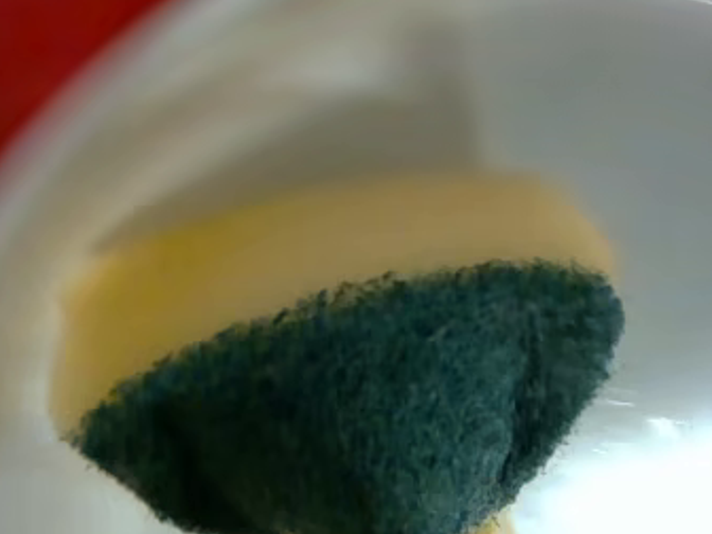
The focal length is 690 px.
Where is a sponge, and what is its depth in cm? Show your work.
Location: (420, 253)
Opposite edges: (193, 530), (460, 177)
Size in pixels = √((460 − 193)² + (530 − 177)²) = 443 px
Real size ≈ 5.9 cm
Distance from the camera = focal length × real size ÷ size in pixels = 690 × 5.9 ÷ 443 = 9.2 cm
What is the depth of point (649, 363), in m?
0.107
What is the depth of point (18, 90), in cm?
7.7
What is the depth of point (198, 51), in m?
0.078
